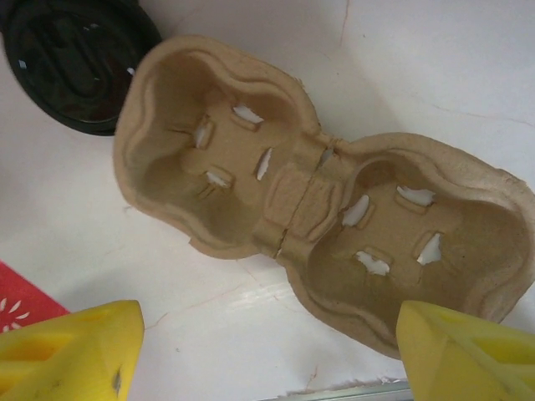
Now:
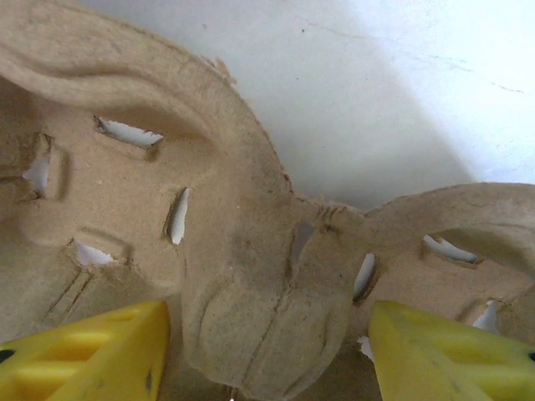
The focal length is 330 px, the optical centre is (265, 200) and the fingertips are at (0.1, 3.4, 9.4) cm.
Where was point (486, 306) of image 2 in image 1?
[433, 234]
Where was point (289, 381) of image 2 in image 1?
[311, 225]
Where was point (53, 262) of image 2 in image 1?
[195, 179]
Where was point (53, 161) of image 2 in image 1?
[208, 127]
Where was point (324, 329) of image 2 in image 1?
[329, 198]
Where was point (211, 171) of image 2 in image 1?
[284, 139]
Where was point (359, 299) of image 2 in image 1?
[357, 225]
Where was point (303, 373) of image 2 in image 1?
[318, 223]
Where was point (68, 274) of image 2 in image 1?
[203, 185]
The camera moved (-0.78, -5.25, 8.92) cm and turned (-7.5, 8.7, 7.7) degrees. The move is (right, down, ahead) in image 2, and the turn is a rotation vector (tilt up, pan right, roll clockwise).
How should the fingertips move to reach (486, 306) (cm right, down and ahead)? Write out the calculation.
In image 1: (433, 234)
Lens distortion: small
Corrected for the turn = (433, 234) rotated by (7.5, -8.7, -7.7) degrees = (374, 172)
Disparity in y = 172 - 306 = -134 px
Pixels from centre = 172 - 200 = -28 px
Depth = (focal length · move down - pixels from centre · move ahead) / disparity = (330 · (-5.25) - (-28) · 8.92) / (-134) = (-1732.5 - (-249.76)) / (-134) = -1482.74 / (-134) = 11.1 cm
Right of the camera = (x - centre x) · depth / focal length = (486 - 265) · 11.1 / 330 = 7.4 cm
Down from the camera = (y - centre y) · depth / focal length = (306 - 200) · 11.1 / 330 = 3.6 cm
From the fingertips = (right, down, depth) - fingertips = (7.4, 3.6, 11.1) - (0.1, 3.4, 9.4) = (7.3, 0.2, 1.7) cm
Between the fingers? no
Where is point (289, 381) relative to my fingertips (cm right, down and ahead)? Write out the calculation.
In image 1: (311, 225)
Lens distortion: small
Corrected for the turn = (311, 225) rotated by (7.5, -8.7, -7.7) degrees = (261, 179)
Disparity in y = 179 - 381 = -202 px
Pixels from centre = 179 - 200 = -21 px
Depth = (focal length · move down - pixels from centre · move ahead) / disparity = (330 · (-5.25) - (-21) · 8.92) / (-202) = (-1732.5 - (-187.32)) / (-202) = -1545.18 / (-202) = 7.6 cm
Right of the camera = (x - centre x) · depth / focal length = (289 - 265) · 7.6 / 330 = 0.6 cm
Down from the camera = (y - centre y) · depth / focal length = (381 - 200) · 7.6 / 330 = 4.2 cm
From the fingertips = (right, down, depth) - fingertips = (0.6, 4.2, 7.6) - (0.1, 3.4, 9.4) = (0.5, 0.8, -1.8) cm
Between the fingers? yes
